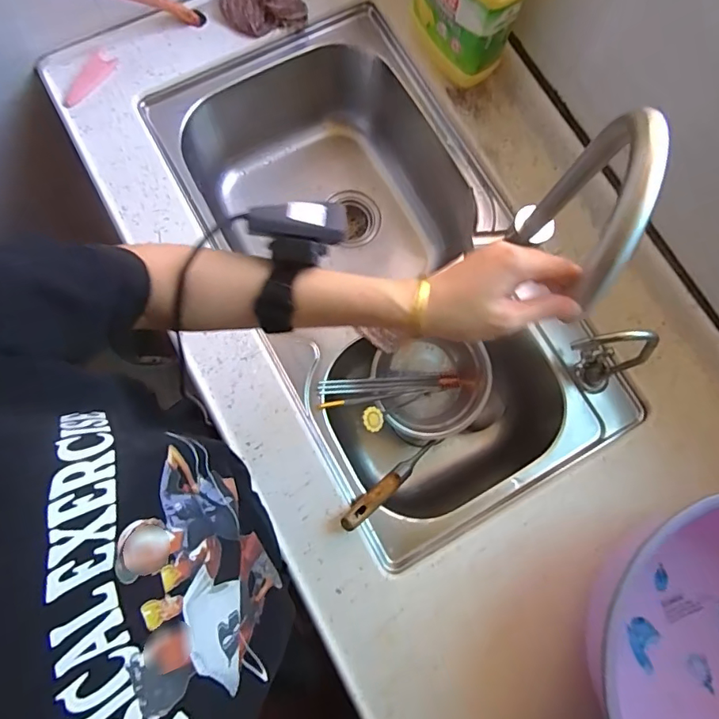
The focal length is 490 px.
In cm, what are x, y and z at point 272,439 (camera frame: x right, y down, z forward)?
(-10.7, 9.8, 60.2)

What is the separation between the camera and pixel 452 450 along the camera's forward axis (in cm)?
79.7

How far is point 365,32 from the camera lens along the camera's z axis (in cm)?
76.0

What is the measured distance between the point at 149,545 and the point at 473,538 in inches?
17.01

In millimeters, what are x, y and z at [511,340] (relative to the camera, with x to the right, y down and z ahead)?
(265, -34, 864)

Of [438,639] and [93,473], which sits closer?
[93,473]

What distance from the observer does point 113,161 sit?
2.148 feet

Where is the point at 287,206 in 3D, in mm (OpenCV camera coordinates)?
(-50, -108, 341)

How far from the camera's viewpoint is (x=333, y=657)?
54.6 cm

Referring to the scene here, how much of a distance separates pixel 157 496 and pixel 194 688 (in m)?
0.10

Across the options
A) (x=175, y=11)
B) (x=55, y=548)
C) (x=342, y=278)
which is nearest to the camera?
(x=55, y=548)

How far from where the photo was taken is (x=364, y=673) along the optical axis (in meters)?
0.56

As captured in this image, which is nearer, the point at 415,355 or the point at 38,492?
the point at 38,492

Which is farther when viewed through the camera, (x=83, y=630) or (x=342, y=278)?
(x=342, y=278)

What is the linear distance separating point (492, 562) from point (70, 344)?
508 mm

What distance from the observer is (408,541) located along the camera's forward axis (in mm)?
614

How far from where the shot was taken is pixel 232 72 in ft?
2.34

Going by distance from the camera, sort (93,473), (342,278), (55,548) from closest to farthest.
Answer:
(55,548), (93,473), (342,278)

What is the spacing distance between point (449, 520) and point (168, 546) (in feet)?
1.38

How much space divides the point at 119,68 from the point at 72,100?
0.08m

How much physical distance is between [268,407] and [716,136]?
0.61 m

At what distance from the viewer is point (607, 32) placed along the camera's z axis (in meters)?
0.57

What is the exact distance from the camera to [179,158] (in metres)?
0.70
